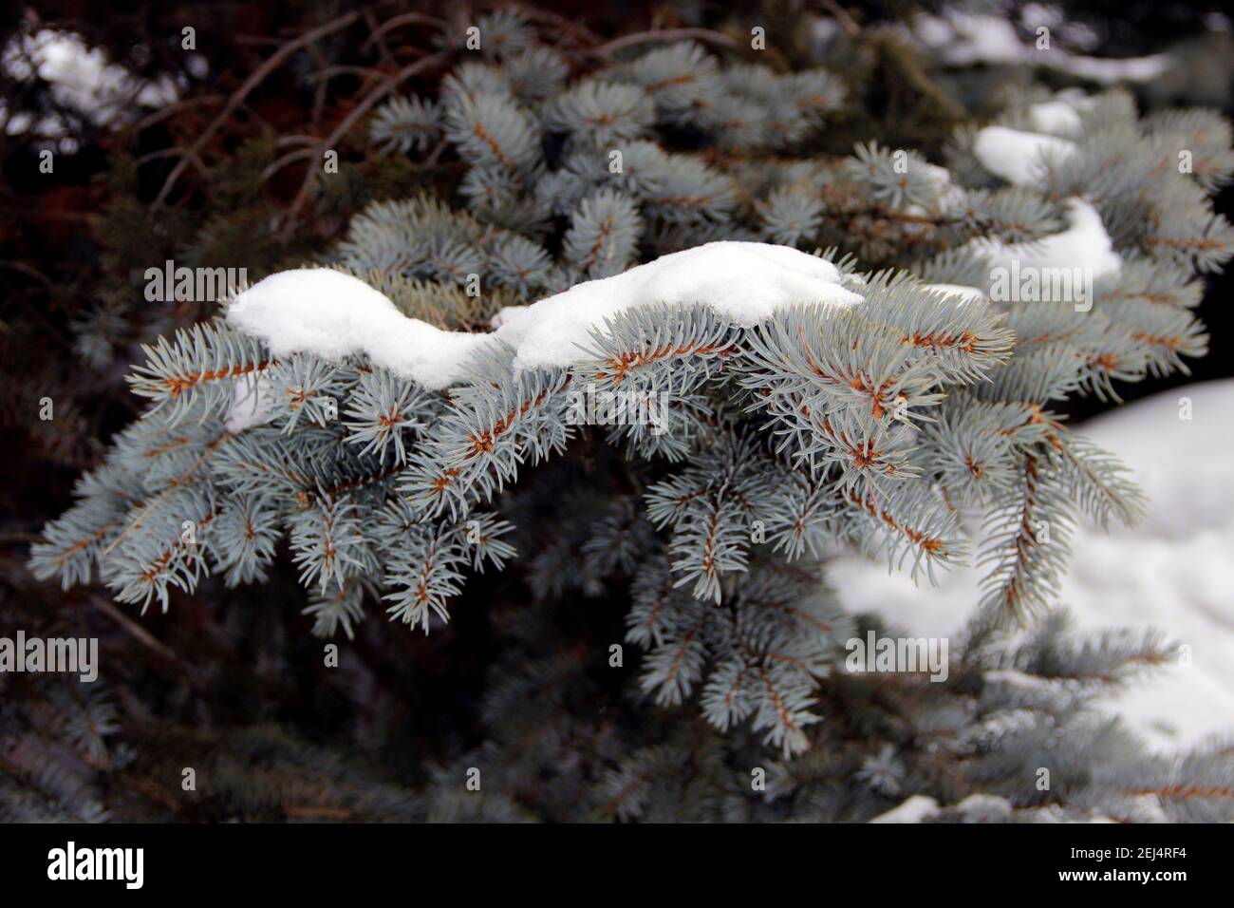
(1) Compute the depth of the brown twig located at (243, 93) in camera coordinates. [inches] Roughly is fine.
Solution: ~34 inches
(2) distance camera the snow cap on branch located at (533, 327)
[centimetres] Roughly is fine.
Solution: ~57 centimetres
